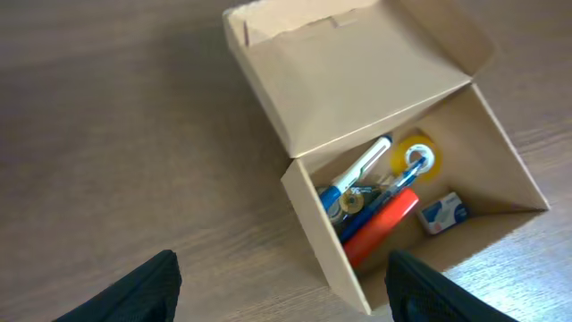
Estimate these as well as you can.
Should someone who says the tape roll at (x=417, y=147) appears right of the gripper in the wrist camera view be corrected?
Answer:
no
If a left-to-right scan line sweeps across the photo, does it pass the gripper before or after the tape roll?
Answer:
before
